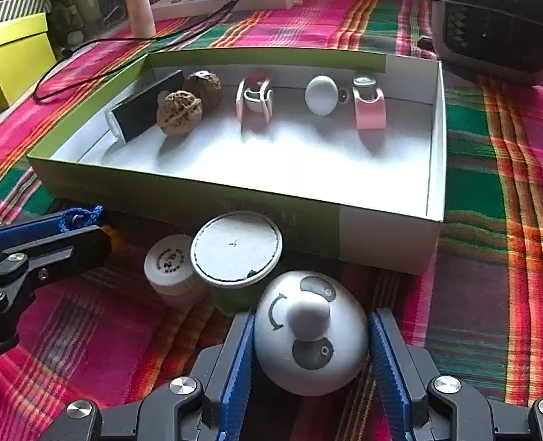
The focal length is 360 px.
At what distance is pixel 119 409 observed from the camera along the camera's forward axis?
0.075 metres

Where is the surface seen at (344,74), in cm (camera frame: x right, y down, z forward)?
(5.0, -10.3, 23.3)

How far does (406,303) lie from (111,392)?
129 millimetres

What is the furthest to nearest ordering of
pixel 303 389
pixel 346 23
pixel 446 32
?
1. pixel 346 23
2. pixel 446 32
3. pixel 303 389

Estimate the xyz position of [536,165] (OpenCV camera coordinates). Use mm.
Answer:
(163, -36, 175)

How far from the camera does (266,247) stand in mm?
126

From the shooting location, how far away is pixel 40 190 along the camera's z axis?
230 mm

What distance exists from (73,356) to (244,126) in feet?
0.567

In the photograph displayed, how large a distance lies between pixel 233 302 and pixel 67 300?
0.098 m

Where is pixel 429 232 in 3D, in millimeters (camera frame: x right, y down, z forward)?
(56, 4, 118)

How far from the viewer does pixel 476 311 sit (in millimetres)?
126

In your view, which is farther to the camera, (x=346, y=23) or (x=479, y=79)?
(x=346, y=23)

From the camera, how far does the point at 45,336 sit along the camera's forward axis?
0.147 metres

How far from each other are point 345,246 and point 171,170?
123mm

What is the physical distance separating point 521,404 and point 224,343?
11.2 cm

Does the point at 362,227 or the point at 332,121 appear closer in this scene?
the point at 362,227

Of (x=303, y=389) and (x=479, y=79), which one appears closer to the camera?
(x=303, y=389)

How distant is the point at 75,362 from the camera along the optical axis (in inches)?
5.37

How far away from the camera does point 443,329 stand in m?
0.124

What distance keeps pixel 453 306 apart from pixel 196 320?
10.8cm

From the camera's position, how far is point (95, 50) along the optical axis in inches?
17.91

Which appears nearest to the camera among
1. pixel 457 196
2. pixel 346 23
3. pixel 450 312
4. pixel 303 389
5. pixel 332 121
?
pixel 303 389

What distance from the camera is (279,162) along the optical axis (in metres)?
0.201
